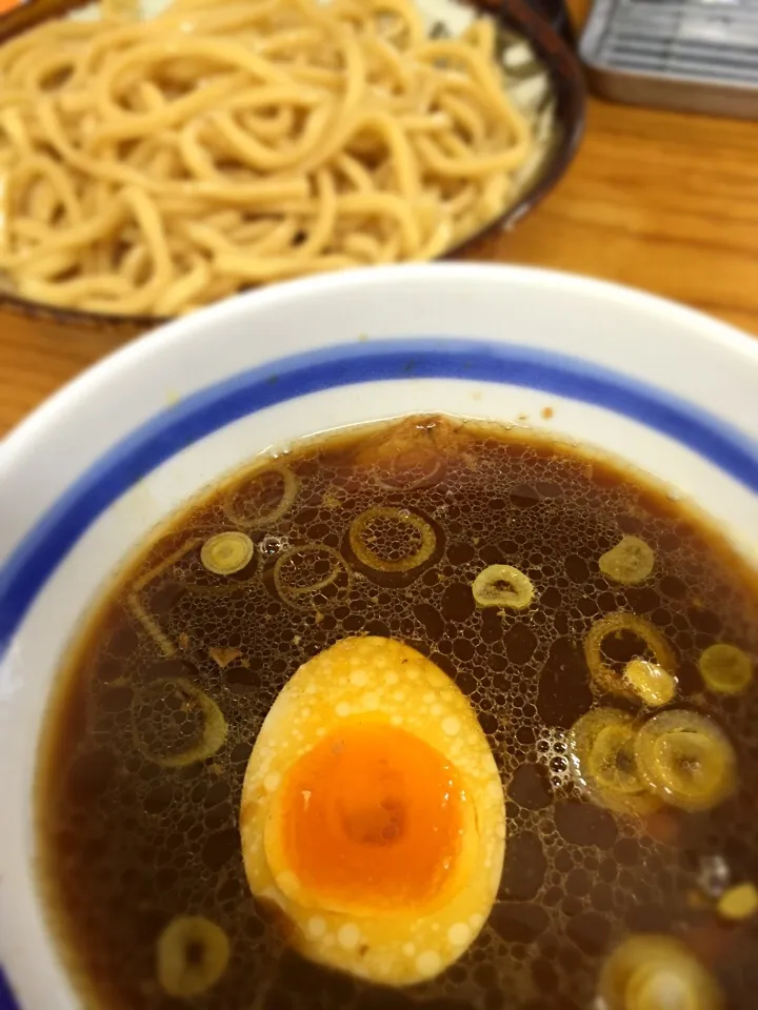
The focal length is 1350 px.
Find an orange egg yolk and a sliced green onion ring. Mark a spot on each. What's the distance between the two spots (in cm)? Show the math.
Orange egg yolk: at (372, 819), depth: about 19.8 cm
Sliced green onion ring: at (610, 762), depth: about 20.8 cm
Gap across the image: about 3.7 cm
Depth gap = 20.8 - 19.8 = 1.0 cm
Distance = sqrt(gap across the image^2 + depth gap^2) = sqrt(3.7^2 + 1.0^2) = 3.8 cm
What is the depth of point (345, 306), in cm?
21.4
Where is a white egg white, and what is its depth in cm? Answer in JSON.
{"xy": [417, 715], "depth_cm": 20.8}
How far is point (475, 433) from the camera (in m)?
0.242
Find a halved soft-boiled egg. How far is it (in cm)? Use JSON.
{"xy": [376, 814], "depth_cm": 19.8}
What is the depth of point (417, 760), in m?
0.203
